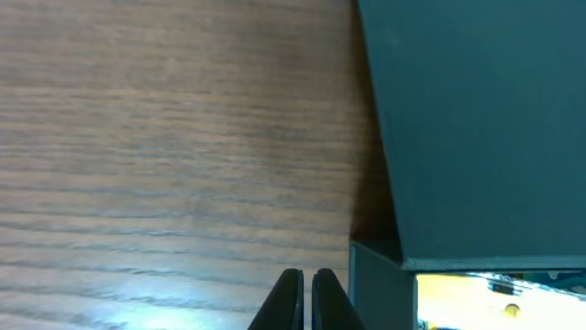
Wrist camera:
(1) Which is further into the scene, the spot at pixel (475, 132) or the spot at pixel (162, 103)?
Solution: The spot at pixel (162, 103).
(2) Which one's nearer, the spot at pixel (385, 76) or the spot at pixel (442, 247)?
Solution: The spot at pixel (442, 247) is in front.
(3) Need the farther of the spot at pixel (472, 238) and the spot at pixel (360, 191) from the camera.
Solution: I'd go with the spot at pixel (360, 191).
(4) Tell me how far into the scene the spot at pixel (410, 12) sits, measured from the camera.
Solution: Roughly 22.1 cm.
